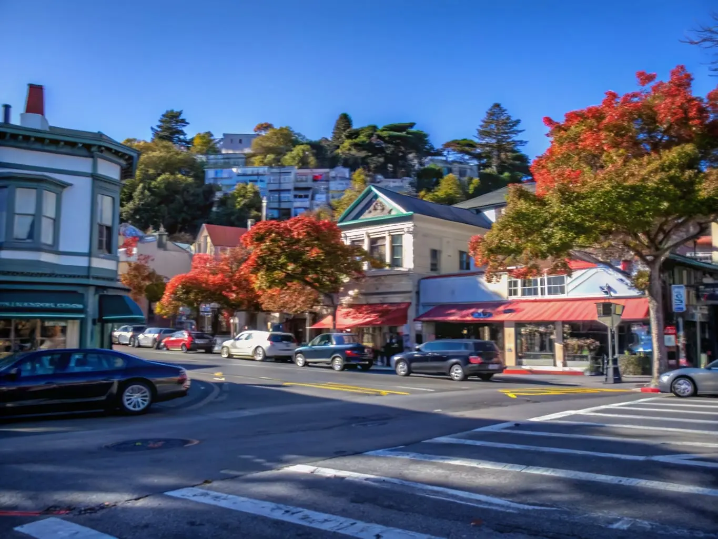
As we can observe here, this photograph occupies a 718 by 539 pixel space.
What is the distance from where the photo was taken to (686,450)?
30.8ft

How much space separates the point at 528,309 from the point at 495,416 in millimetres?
18068

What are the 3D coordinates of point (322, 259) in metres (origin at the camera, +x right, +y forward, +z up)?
(-1.88, 34.53, 0.50)

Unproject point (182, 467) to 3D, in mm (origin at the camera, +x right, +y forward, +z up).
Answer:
(-2220, 8367, -2481)

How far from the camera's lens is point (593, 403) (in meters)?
16.4

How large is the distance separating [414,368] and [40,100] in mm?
15933

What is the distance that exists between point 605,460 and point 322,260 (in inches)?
1045

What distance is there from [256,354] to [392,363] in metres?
8.96

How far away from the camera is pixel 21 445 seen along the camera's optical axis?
33.9 ft

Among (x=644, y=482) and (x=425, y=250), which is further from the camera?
(x=425, y=250)

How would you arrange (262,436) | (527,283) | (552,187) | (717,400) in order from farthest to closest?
(527,283) → (552,187) → (717,400) → (262,436)

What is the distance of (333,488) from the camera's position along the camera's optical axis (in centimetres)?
723

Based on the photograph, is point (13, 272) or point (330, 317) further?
point (330, 317)

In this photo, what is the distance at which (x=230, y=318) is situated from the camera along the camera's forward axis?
4622cm

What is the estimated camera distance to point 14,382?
1276cm

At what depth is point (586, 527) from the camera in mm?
5754

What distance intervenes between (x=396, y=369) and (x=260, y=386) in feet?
24.0

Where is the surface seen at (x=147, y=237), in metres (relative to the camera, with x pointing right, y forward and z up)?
(-20.33, 64.06, 3.11)

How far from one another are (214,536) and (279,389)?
14353 millimetres

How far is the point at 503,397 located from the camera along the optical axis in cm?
1777

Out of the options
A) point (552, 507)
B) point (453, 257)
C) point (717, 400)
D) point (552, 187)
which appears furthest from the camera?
point (453, 257)

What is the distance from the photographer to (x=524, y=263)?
77.4 ft
